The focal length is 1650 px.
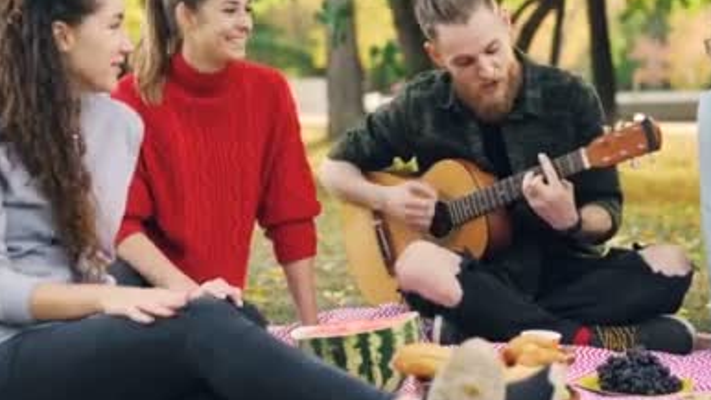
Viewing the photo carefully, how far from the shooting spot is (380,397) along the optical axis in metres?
3.74

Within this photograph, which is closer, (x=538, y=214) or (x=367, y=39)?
(x=538, y=214)

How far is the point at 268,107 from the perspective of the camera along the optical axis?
581 cm

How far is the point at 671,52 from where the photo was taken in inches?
1955

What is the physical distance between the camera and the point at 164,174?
5.66 meters

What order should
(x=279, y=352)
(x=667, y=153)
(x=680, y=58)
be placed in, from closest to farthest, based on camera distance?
(x=279, y=352), (x=667, y=153), (x=680, y=58)

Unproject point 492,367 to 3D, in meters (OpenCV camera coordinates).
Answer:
(0.27, 0.33, 3.26)

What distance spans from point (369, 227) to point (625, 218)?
6.99 m

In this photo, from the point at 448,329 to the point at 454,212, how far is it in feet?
1.65

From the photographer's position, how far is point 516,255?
20.1 ft

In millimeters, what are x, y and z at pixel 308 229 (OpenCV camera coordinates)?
(-170, 106, 5960)

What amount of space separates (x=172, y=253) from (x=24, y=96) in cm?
158

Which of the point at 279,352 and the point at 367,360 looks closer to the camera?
the point at 279,352

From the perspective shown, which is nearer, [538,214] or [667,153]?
[538,214]

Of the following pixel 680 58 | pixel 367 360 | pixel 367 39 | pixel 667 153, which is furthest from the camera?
pixel 680 58

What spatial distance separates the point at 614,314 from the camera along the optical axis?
5934 mm

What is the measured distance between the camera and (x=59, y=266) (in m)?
4.36

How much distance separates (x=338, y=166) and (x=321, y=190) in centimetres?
976

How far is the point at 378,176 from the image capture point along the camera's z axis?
21.9 feet

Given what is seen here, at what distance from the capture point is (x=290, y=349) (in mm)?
3842

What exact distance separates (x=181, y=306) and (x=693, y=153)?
66.3 feet

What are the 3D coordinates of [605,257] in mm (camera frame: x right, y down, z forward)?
(920, 210, 6094)

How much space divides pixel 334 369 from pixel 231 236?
199 centimetres
